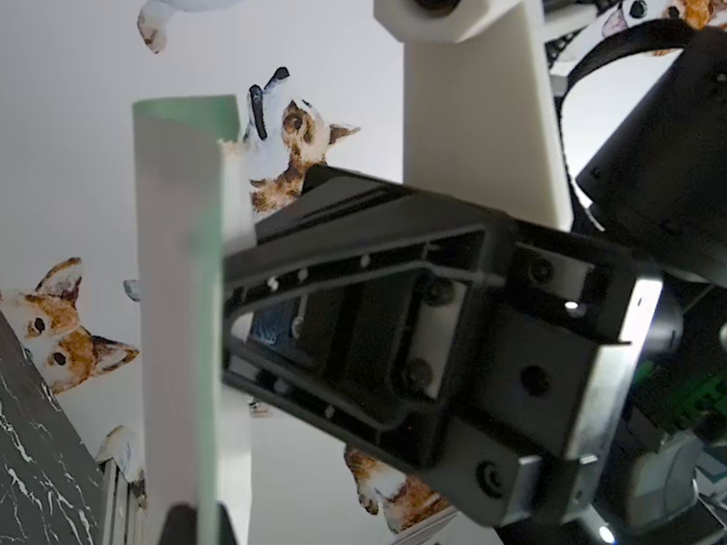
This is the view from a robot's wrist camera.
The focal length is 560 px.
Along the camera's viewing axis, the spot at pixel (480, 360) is 0.16 metres out.
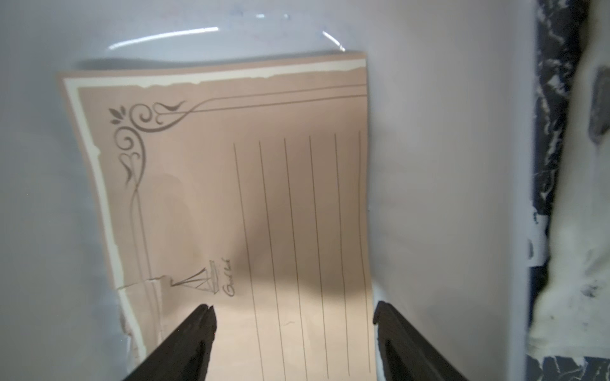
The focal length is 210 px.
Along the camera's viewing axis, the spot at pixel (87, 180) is 0.10 metres out.
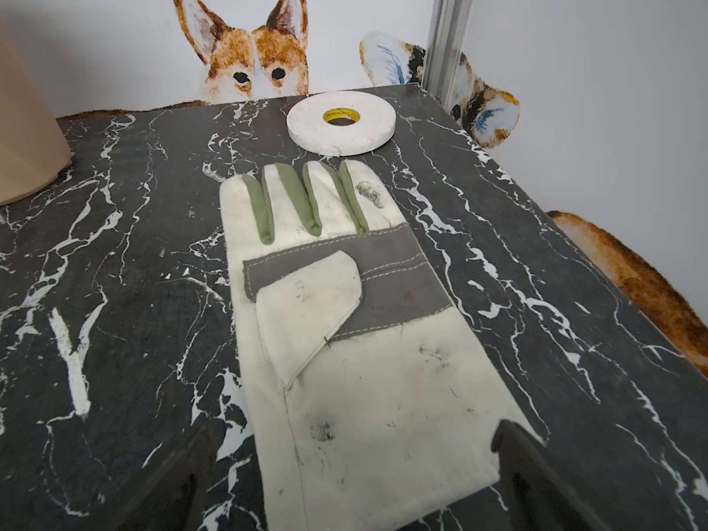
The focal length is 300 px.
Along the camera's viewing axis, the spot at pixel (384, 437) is 0.15 metres out.
